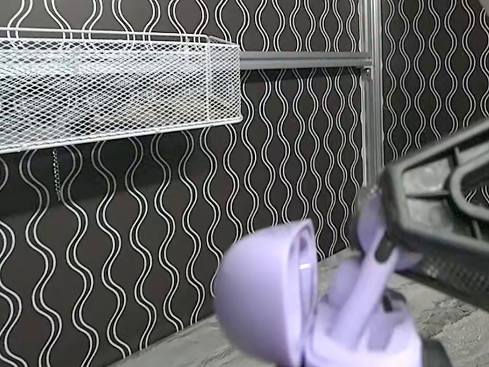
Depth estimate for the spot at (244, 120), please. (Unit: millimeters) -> 854 mm
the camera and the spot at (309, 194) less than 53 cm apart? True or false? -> false
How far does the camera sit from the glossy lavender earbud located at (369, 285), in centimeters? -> 8.6 cm
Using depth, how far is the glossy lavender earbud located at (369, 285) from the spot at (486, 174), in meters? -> 0.036 m
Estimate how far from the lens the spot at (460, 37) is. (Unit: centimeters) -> 80.6 cm
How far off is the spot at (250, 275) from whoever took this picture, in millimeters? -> 84 mm
